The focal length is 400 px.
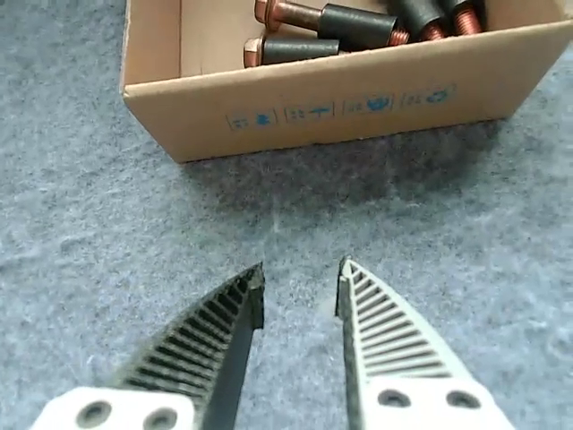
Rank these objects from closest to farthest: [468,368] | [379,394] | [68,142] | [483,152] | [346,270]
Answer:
[379,394] < [346,270] < [468,368] < [483,152] < [68,142]

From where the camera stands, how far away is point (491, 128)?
17.4 cm

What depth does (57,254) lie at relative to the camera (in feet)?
0.601

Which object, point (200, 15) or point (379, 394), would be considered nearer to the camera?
point (379, 394)

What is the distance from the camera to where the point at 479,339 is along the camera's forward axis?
146mm

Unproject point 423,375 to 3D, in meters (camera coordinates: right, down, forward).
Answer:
(0.028, 0.033, 0.083)

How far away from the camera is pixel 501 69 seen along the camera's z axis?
0.464ft

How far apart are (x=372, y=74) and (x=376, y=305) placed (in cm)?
7.8

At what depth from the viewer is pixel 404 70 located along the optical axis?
0.137 metres

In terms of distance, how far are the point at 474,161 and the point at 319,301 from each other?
0.288 feet

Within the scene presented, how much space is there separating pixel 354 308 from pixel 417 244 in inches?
2.63

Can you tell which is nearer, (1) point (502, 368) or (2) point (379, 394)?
(2) point (379, 394)

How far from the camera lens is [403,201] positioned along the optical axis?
6.61 inches

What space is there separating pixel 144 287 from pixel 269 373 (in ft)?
0.210

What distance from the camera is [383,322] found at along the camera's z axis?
0.100 m

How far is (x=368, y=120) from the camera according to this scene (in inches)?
6.53

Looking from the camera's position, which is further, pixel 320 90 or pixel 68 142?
pixel 68 142

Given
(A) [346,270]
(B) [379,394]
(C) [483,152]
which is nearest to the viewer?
(B) [379,394]

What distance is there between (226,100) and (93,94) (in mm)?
108

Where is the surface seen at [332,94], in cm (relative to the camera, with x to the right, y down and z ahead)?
(1.7, -4.4, 14.7)

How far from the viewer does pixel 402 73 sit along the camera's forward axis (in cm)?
13.9

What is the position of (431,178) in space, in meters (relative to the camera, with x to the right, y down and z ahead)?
(0.061, -0.015, 0.170)

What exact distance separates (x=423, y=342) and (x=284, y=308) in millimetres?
75
